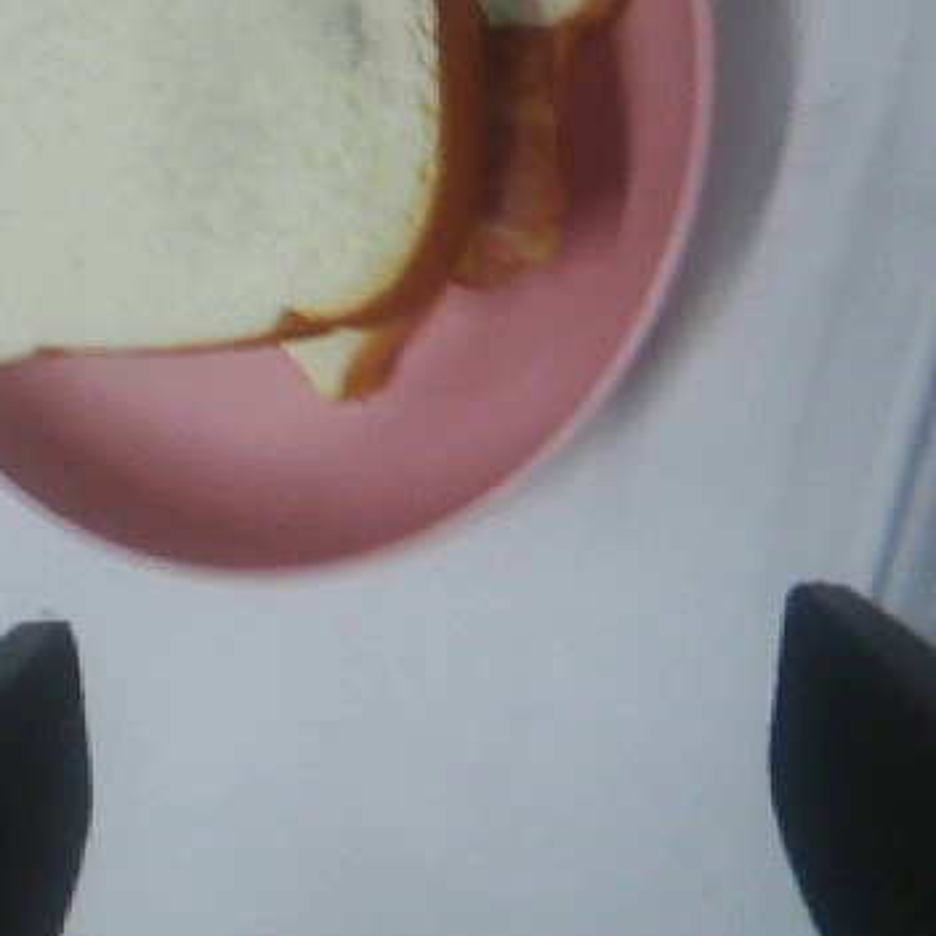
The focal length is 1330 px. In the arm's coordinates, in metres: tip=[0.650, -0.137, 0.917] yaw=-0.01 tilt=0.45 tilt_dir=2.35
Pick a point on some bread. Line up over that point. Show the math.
Bread: at (187, 57)
Where the gripper would land: (650, 459)
Gap right in the image ≈ -0.082 m
Gap up in the image ≈ 0.080 m
Image right, in the arm's axes = (cos(yaw), sin(yaw)) = (cos(-0.01), sin(-0.01)) = (1.000, -0.010)
Image up, in the arm's axes = (-sin(yaw), cos(yaw)) = (0.010, 1.000)
Move = gap right * image right + gap up * image up = -0.082 * (1.000, -0.010) + 0.080 * (0.010, 1.000) = (-0.081, 0.081) m
New position = tip + move = (0.650, -0.137) + (-0.081, 0.081) = (0.569, -0.056) m
Length of the move = sqrt((-0.081)^2 + 0.081^2) = 0.115 m
Already lined up (within 0.02 m)? 0.115 >= 0.02, so no
